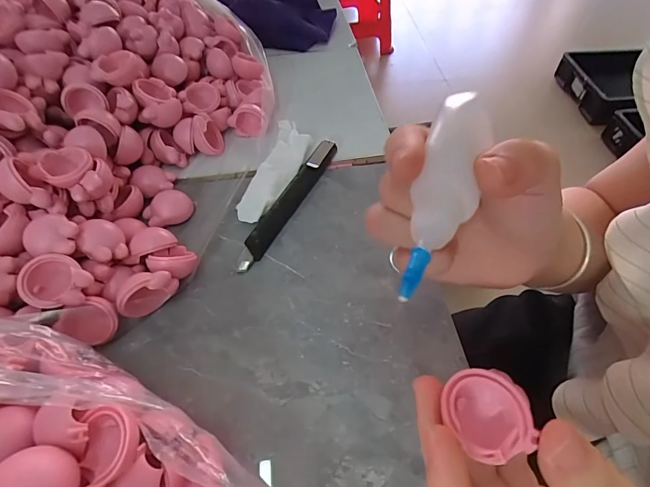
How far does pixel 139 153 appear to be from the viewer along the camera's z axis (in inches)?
11.25

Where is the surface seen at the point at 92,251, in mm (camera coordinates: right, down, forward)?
(-137, 5, 227)

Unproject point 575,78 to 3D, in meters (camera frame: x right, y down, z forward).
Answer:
(1.150, -0.755, 1.670)

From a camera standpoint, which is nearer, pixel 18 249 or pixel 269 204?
pixel 18 249

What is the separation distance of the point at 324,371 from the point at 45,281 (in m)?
0.165

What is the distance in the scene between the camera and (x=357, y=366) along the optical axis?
21.5 cm

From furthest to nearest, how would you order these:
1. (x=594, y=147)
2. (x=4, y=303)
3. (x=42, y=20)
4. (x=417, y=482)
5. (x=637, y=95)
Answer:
(x=594, y=147) > (x=42, y=20) > (x=637, y=95) > (x=4, y=303) > (x=417, y=482)

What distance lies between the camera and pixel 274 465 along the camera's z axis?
187 mm

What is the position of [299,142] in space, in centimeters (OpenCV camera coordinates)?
(-2.1, -8.5, 31.4)

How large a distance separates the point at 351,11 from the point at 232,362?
2608 millimetres

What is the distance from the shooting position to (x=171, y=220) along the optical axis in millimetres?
275

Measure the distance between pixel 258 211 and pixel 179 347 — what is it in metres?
0.106

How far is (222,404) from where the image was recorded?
0.675ft

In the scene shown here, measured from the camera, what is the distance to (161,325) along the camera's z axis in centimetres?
23.4

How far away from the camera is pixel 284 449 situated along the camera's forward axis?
0.191 metres

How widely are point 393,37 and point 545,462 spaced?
233.4 cm

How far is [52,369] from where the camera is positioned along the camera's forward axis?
0.174m

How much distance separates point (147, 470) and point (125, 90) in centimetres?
25.2

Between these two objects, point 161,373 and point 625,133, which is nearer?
point 161,373

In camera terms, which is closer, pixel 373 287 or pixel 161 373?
pixel 161 373

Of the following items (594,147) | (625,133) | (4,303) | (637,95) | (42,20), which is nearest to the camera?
(4,303)

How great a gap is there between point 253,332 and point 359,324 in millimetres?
65

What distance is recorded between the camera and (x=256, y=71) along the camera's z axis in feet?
1.138
